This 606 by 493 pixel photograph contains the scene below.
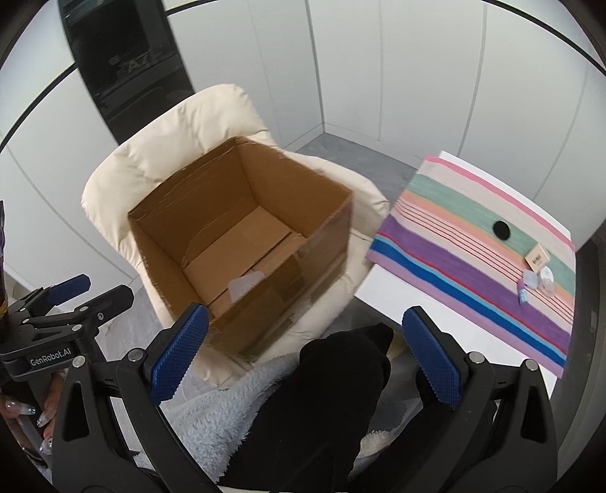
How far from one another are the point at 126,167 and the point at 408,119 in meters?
1.206

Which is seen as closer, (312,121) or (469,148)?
(469,148)

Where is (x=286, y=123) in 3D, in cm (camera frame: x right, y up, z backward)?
(-9.8, 66.9, -123.3)

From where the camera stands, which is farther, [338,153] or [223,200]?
[338,153]

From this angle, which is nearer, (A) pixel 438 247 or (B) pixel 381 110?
(A) pixel 438 247

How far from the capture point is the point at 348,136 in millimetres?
1391

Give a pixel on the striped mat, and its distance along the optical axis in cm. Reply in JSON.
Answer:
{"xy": [474, 273], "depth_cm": 38.0}

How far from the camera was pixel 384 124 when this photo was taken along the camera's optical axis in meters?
1.135

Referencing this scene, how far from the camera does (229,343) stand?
0.909 feet

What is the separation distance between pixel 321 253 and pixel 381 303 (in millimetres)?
161

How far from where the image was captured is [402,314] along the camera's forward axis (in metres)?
0.369

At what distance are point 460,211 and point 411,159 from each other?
835 mm

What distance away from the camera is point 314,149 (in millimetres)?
1405

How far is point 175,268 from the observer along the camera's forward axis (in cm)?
45.3

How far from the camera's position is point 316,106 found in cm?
132.1

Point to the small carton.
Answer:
[537, 258]

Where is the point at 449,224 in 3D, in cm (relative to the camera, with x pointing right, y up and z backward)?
(32.5, 3.4, -45.1)

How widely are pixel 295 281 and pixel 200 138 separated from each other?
0.454 meters

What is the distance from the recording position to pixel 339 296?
467mm
